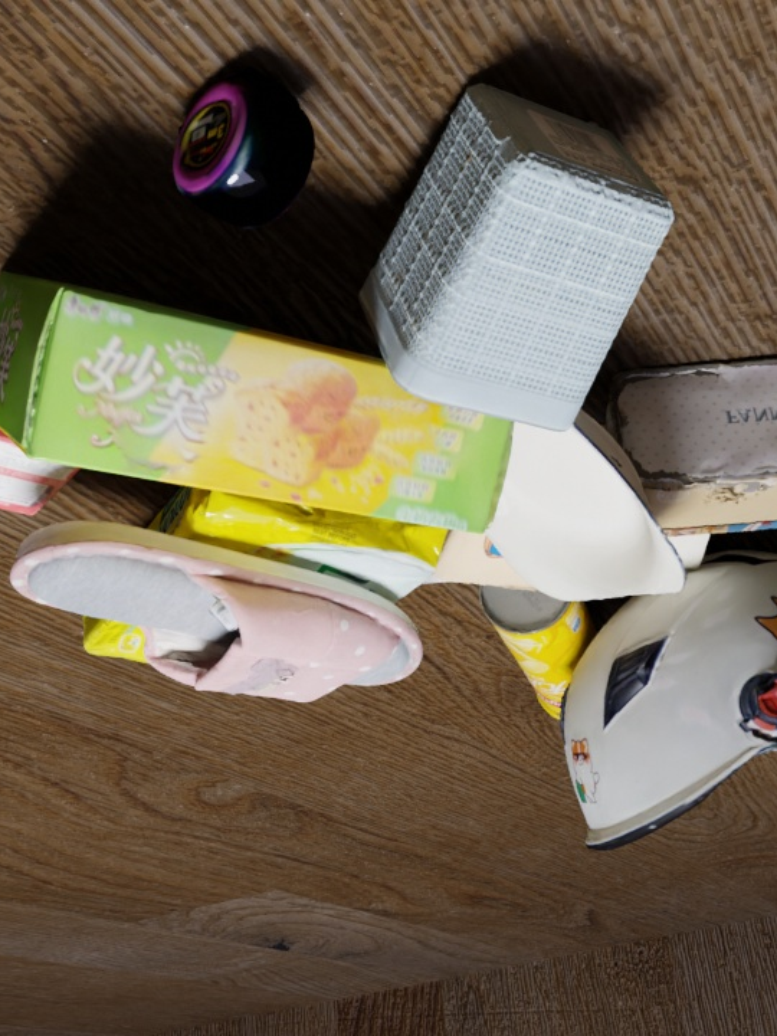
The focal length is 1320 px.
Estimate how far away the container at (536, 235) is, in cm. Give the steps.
Edge pixels: (585, 121), (444, 404)
Real size parallel to the image plane: about 13.6 cm
Size in pixels = sqrt((585 - 444)^2 + (404 - 121)^2) = 316 px
Depth = focal length * real size / size in pixels = 1320 * 13.6 / 316 = 56.8 cm
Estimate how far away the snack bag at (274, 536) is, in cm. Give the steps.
Edge pixels: (83, 621), (447, 536)
Real size parallel to the image plane: about 24.1 cm
Size in pixels = sqrt((447 - 83)^2 + (621 - 536)^2) = 374 px
Depth = focal length * real size / size in pixels = 1320 * 24.1 / 374 = 85.1 cm
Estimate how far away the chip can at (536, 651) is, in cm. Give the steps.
Edge pixels: (481, 586), (560, 718)
Real size parallel to the image plane: about 11.9 cm
Size in pixels = sqrt((560 - 481)^2 + (718 - 586)^2) = 154 px
Depth = focal length * real size / size in pixels = 1320 * 11.9 / 154 = 102.0 cm
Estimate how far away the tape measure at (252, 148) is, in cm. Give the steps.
Edge pixels: (243, 69), (243, 227)
Real size parallel to the image plane: about 6.4 cm
Size in pixels = 227 - 69 = 158 px
Depth = focal length * real size / size in pixels = 1320 * 6.4 / 158 = 53.5 cm
